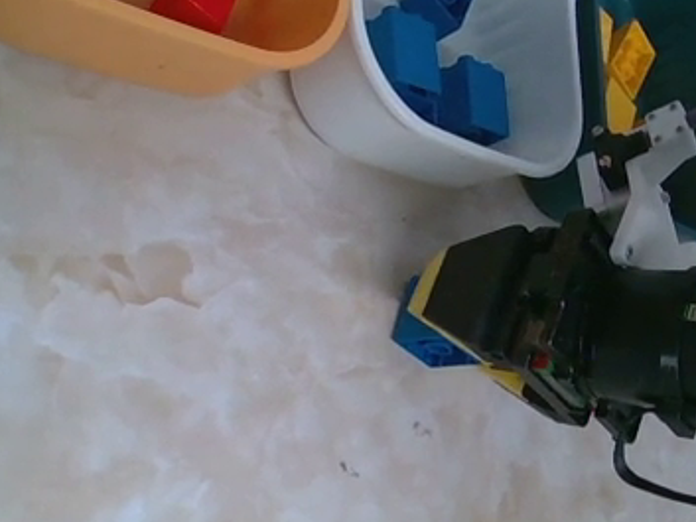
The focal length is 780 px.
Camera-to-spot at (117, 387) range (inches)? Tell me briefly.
Roughly 11.5 inches from the viewpoint.
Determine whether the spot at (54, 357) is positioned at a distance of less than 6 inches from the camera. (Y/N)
N
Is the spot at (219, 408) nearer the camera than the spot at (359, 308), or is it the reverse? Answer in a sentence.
The closer one is the spot at (219, 408).
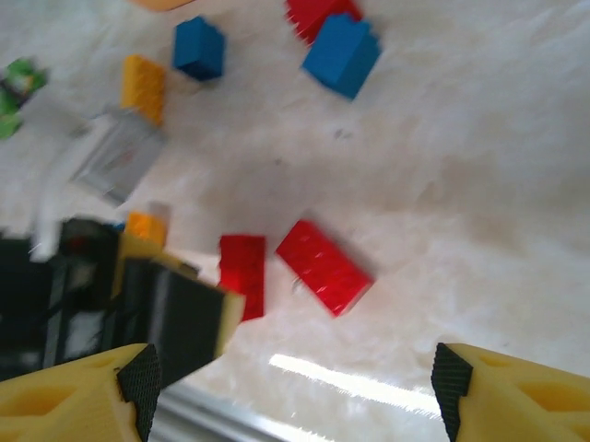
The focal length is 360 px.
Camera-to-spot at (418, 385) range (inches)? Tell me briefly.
Roughly 8.7 inches from the viewpoint.
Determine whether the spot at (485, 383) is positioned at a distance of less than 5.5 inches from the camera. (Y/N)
Y
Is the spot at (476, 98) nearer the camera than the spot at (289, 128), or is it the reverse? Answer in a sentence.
The closer one is the spot at (476, 98).
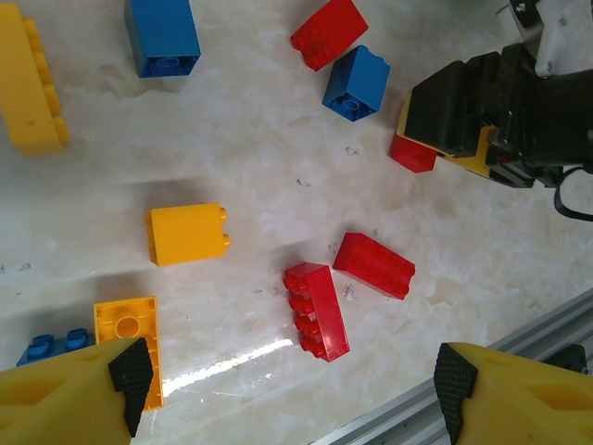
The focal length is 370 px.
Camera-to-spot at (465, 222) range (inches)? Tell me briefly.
Roughly 14.1 inches from the viewpoint.
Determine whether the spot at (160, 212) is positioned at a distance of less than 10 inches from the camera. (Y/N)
Y
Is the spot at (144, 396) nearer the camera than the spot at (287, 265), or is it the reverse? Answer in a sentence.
The closer one is the spot at (144, 396).
